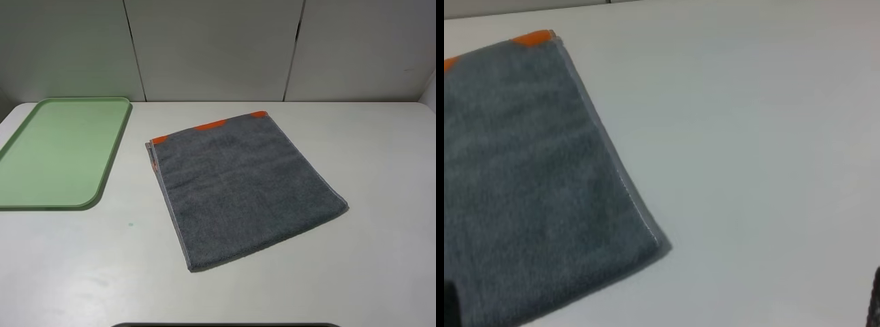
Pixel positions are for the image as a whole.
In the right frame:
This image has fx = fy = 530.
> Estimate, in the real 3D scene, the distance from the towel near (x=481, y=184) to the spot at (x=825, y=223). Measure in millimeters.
I'd say 303 mm.
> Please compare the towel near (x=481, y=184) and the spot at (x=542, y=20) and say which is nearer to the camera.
the towel near (x=481, y=184)
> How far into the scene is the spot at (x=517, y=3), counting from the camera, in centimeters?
It's roughly 66.4 cm from the lens.
